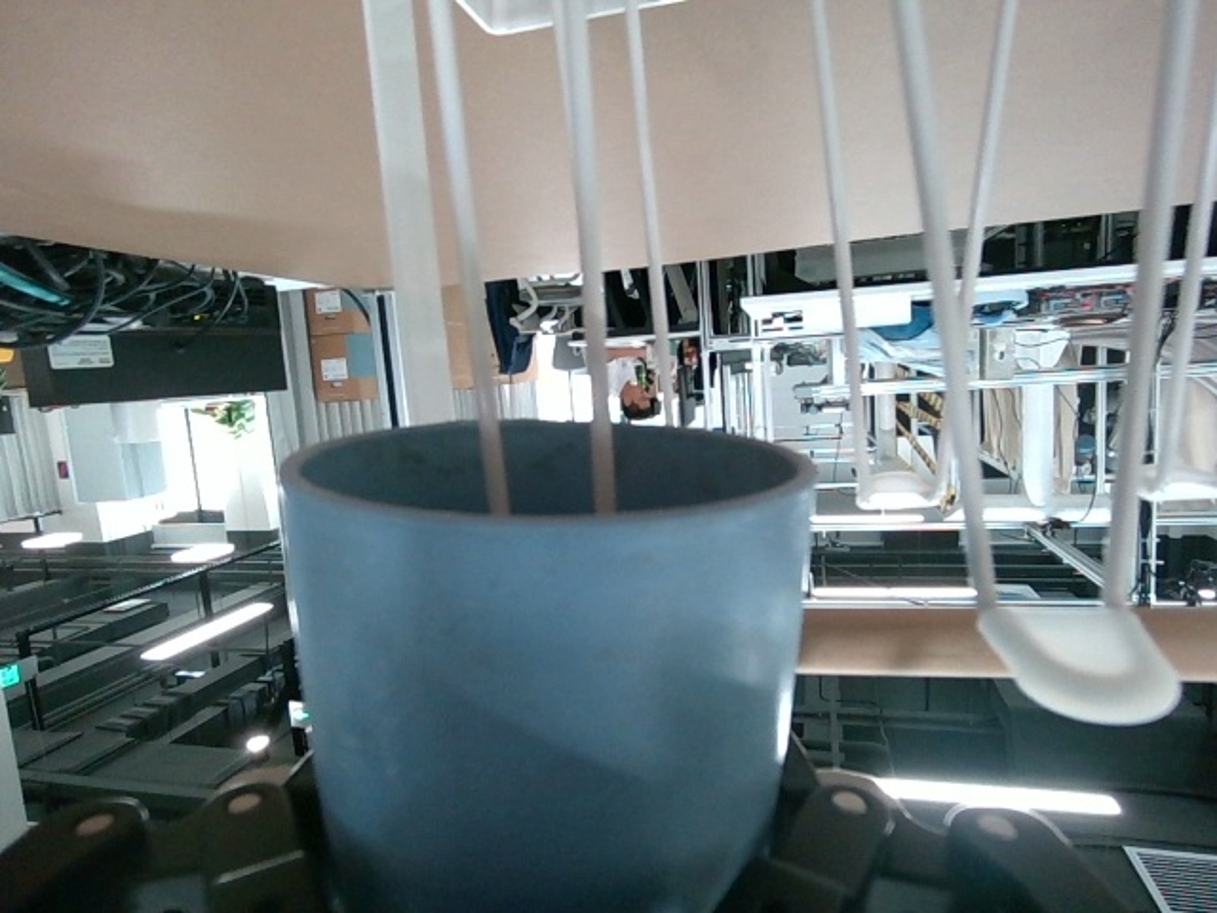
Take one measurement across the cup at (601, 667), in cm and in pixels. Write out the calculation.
Real size ≈ 6.4 cm
Edges: (303, 667), (793, 667)
Apparent size = 793 - 303 = 490 px
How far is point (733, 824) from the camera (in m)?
0.095
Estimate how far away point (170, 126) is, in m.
0.308
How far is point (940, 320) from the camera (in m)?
0.193
